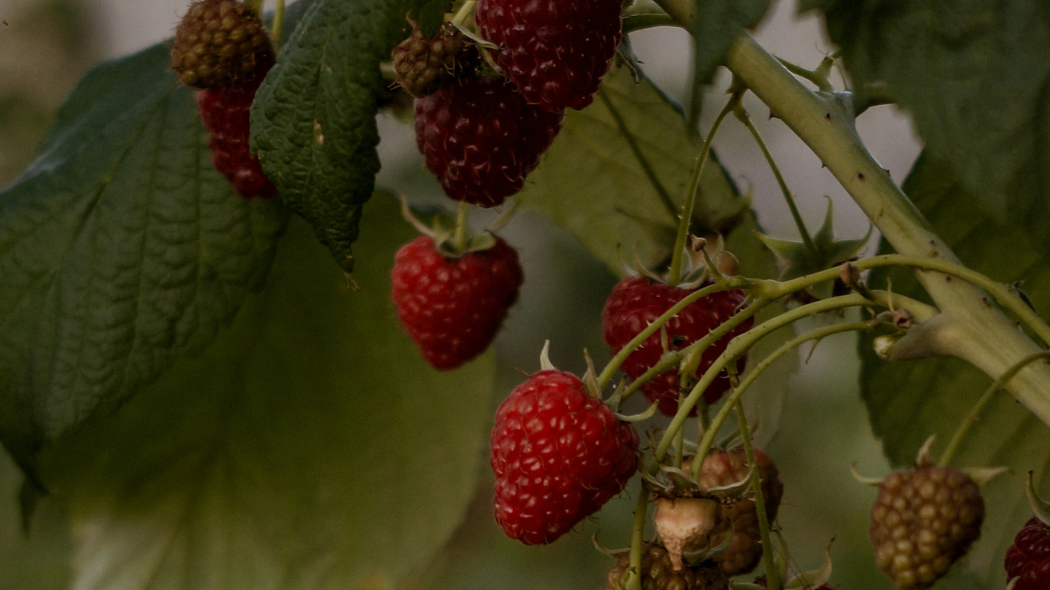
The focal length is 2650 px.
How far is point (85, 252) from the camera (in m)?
0.375
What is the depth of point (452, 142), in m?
0.323
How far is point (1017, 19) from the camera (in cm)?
24.7
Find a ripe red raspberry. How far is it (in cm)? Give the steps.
Location: (555, 457)
Edge pixels: (531, 541), (577, 377)
Apparent size = sqrt((577 - 531)**2 + (541 - 377)**2) = 170 px
Real size ~ 2.0 cm
Depth = focal length * real size / apparent size = 2650 * 2.0 / 170 = 31.2 cm
